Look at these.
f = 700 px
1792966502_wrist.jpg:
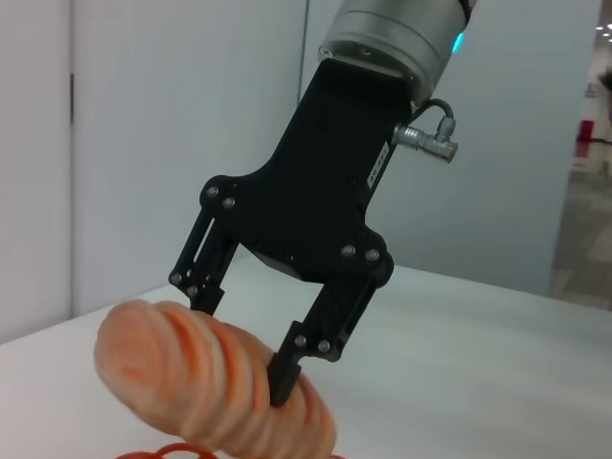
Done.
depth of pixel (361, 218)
approximately 0.249 m
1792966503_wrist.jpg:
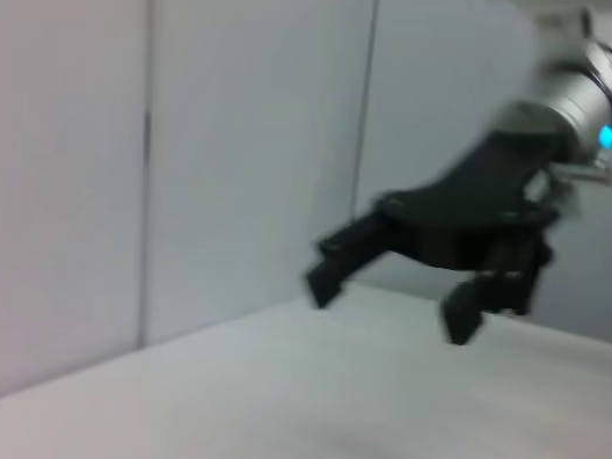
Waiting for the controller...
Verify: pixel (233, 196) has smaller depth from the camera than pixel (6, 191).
no
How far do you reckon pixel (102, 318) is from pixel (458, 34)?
approximately 0.581 m
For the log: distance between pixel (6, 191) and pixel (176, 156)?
approximately 0.174 m
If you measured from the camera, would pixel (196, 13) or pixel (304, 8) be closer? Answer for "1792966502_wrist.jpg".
pixel (196, 13)
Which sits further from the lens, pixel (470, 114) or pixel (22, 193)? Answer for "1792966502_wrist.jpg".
pixel (470, 114)
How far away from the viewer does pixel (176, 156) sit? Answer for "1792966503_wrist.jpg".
approximately 0.636 m
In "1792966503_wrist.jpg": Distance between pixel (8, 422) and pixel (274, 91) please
approximately 0.423 m
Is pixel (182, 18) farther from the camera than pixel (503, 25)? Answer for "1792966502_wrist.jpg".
no
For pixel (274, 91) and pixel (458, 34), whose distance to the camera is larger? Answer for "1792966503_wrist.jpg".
pixel (458, 34)
